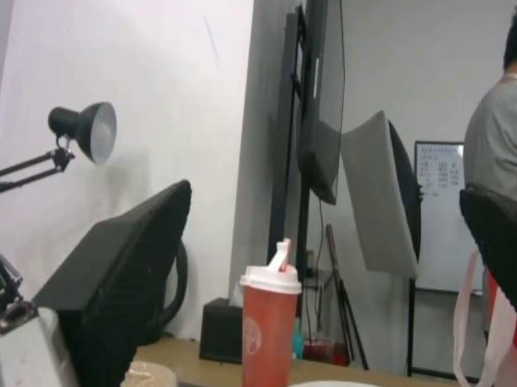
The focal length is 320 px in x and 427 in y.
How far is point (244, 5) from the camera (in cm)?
96.1
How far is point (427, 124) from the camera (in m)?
3.010
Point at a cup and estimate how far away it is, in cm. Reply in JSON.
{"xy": [271, 290], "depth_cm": 42.3}
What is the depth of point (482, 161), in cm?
106.9
